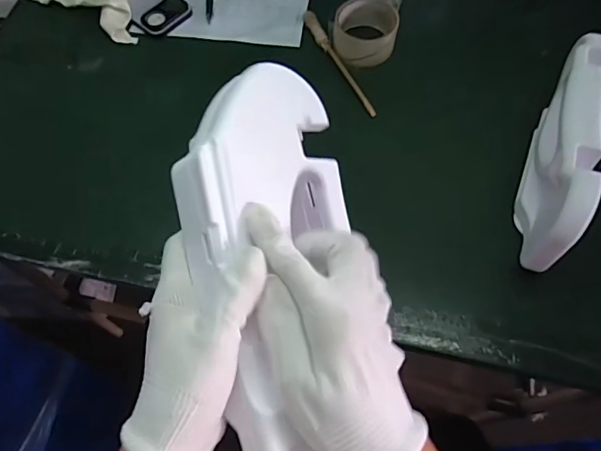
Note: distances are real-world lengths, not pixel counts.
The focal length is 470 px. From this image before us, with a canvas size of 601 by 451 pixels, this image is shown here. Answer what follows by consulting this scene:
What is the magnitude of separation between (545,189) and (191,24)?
556 millimetres

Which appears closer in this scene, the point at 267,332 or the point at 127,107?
the point at 267,332

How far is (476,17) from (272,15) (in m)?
0.313

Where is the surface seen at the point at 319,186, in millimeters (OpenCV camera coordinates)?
(12, -27, 332)

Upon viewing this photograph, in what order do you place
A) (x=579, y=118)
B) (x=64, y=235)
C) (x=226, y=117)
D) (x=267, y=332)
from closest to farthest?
(x=267, y=332), (x=226, y=117), (x=579, y=118), (x=64, y=235)

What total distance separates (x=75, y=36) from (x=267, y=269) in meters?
0.648

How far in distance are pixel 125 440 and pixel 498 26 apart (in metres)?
0.751

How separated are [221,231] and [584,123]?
16.13 inches

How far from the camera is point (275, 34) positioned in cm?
73.4

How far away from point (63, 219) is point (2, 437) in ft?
1.377

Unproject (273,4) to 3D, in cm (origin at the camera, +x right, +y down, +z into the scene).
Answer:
(-4.5, -34.9, 75.9)

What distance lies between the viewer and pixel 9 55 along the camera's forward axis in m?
0.698

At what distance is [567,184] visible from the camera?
1.538ft

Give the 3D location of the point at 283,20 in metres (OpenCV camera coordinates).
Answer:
(-0.029, -0.315, 0.742)

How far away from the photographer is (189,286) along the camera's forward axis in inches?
10.54

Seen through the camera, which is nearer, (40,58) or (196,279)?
(196,279)

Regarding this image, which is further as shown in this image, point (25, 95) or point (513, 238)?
point (25, 95)

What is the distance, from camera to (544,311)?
52.5 cm

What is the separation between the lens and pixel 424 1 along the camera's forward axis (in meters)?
0.773

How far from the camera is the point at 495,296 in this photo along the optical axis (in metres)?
0.550

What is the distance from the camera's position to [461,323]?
1.699 ft

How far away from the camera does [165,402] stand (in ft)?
0.766

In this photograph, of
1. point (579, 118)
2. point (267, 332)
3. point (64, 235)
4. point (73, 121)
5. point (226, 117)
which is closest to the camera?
point (267, 332)
